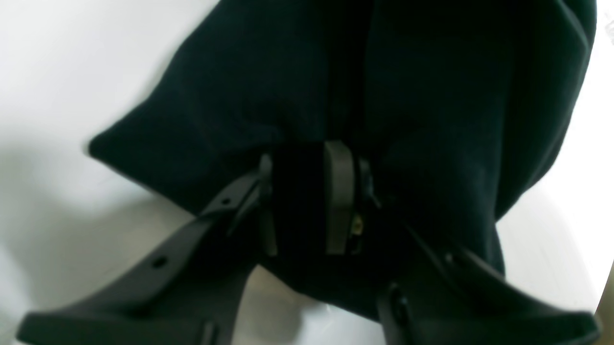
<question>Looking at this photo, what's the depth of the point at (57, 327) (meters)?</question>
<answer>0.043</answer>
